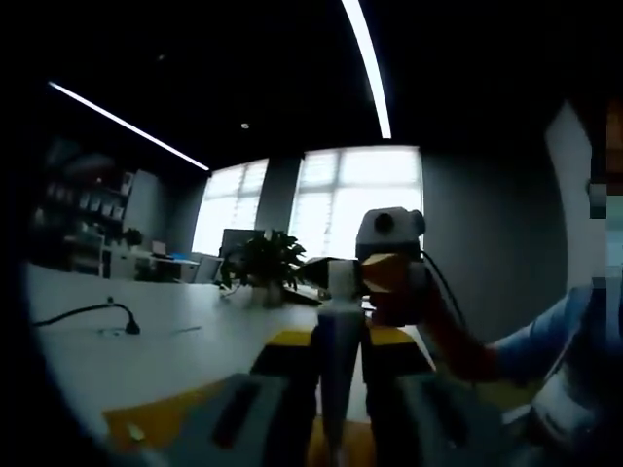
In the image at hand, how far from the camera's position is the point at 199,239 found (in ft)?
11.476

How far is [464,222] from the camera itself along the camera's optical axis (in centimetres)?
205.7

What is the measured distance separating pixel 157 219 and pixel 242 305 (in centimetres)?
463.3

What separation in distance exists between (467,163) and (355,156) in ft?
5.153

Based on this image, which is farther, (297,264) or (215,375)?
(297,264)

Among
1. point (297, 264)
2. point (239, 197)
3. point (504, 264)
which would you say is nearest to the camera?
point (297, 264)

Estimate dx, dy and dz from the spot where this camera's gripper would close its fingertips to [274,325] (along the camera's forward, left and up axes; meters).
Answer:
(0.478, 0.186, -0.224)

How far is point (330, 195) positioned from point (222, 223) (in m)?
2.063

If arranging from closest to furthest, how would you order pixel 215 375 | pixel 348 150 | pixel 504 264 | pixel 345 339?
pixel 345 339, pixel 215 375, pixel 504 264, pixel 348 150

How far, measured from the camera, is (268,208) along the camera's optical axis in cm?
298.2

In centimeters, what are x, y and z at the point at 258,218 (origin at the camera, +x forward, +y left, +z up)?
(301.5, 114.3, 33.7)

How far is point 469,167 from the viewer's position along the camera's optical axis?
2104mm

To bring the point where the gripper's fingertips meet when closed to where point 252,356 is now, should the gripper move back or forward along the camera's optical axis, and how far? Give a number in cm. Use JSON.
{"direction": "forward", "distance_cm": 22.7}

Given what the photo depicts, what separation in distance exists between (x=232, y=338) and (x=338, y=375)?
43.7 centimetres

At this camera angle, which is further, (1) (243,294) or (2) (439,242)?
(2) (439,242)

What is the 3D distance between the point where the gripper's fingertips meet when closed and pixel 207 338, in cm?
42.3

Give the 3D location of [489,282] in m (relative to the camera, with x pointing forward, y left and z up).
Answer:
(1.826, -1.802, -0.488)

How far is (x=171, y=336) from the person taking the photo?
315 mm

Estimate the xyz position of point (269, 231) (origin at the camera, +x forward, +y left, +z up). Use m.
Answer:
(2.906, 0.927, 0.134)

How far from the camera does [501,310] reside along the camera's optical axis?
1.688m

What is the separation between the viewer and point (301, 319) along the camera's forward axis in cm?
72.7

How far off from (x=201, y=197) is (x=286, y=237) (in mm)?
3783

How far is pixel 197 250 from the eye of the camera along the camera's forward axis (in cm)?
346.7

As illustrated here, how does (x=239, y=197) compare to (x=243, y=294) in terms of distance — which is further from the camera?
(x=239, y=197)

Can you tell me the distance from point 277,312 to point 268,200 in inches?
99.29

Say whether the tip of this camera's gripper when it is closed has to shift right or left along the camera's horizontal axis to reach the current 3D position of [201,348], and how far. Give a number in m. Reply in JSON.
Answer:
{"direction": "left", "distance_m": 0.269}

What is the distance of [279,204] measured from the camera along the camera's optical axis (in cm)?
292.5
